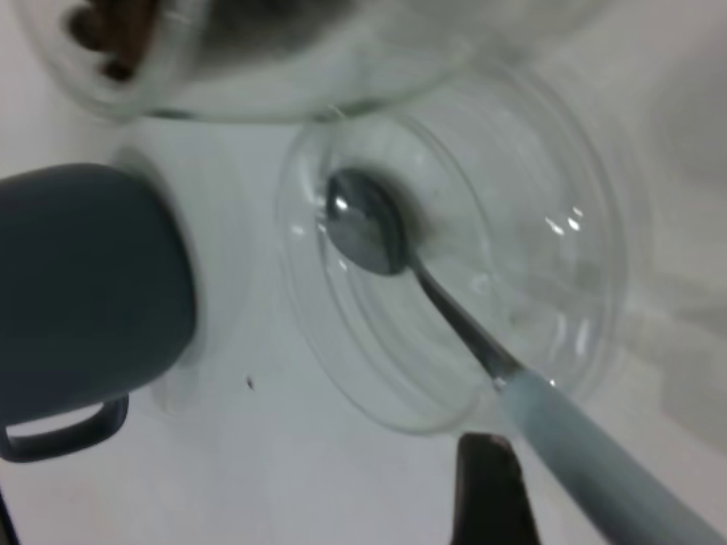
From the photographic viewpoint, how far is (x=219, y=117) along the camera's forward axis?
0.829 feet

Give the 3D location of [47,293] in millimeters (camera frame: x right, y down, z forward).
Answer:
(-104, 7, 264)

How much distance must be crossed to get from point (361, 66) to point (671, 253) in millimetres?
87

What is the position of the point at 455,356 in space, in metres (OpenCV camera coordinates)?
(0.022, 0.020, 0.194)

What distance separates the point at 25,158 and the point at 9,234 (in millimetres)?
178

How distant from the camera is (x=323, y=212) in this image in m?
0.222

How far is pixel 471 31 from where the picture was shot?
16.4cm

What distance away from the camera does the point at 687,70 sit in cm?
13.2

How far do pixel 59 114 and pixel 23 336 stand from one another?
14.5 cm

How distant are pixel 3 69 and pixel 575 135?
355mm

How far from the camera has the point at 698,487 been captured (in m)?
0.151

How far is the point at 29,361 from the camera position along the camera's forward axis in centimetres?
26.2

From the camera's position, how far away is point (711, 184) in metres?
0.134

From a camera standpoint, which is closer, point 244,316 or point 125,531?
point 244,316

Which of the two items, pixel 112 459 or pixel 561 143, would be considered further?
pixel 112 459

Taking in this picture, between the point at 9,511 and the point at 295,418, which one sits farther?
the point at 9,511

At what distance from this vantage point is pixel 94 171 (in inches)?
11.86

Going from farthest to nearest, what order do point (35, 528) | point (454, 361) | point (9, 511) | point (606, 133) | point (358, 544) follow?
point (9, 511)
point (35, 528)
point (358, 544)
point (454, 361)
point (606, 133)

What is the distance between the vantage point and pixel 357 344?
0.226 m

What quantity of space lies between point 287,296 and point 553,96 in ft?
0.395

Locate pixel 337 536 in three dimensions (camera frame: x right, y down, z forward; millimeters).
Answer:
(-9, 87, 267)

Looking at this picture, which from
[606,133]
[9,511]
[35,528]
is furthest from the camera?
[9,511]
